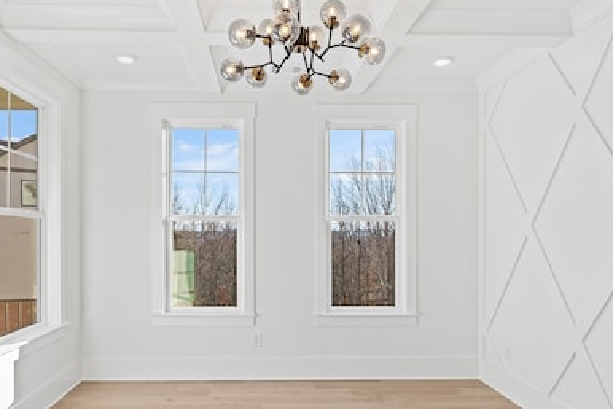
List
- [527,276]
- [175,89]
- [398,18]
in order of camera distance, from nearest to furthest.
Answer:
[398,18] → [527,276] → [175,89]

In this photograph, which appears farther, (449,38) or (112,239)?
(112,239)

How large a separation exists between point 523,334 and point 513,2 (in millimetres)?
2235

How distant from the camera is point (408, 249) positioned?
4576 millimetres

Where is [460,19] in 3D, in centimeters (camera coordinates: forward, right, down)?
(323, 90, -108)

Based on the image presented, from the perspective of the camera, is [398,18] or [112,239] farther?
[112,239]

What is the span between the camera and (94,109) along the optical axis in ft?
14.5

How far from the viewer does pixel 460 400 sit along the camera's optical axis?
12.9 feet

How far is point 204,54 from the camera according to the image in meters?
3.56

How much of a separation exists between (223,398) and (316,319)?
1.06m

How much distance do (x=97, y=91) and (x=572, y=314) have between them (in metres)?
3.94

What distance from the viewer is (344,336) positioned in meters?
4.48

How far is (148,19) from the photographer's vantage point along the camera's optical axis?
3.09 metres

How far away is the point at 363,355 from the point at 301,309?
67 cm

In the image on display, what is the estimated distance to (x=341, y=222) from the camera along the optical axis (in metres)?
4.63

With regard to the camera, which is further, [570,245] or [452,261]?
[452,261]

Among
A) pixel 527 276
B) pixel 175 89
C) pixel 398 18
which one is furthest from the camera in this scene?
pixel 175 89

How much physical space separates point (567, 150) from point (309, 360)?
8.37 ft

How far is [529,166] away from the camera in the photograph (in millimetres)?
3776

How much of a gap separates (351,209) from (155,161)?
176 cm

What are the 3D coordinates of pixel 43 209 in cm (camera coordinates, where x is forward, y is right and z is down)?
(381, -198, 4)

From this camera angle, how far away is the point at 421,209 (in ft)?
15.1

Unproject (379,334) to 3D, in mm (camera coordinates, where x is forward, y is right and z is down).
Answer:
(4510, 629, 1142)
